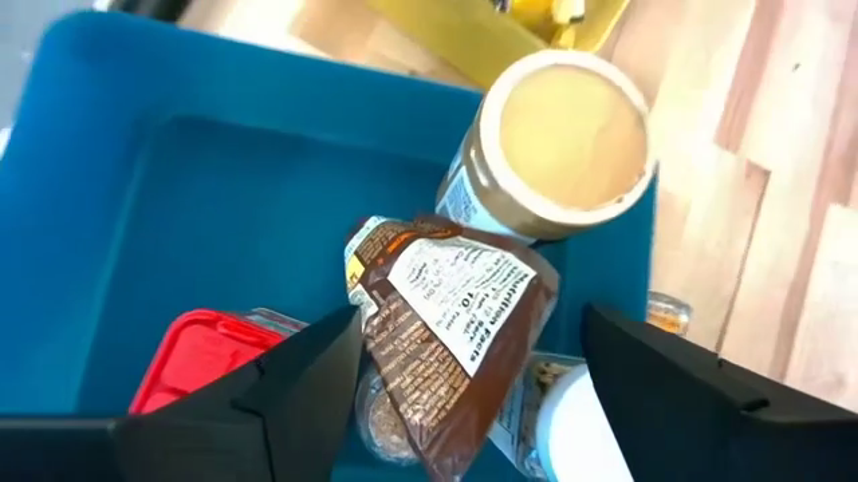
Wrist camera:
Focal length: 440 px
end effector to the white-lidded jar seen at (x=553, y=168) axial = 3.8 centimeters
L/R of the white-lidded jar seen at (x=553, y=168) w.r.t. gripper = right
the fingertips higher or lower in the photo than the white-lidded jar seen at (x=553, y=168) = lower
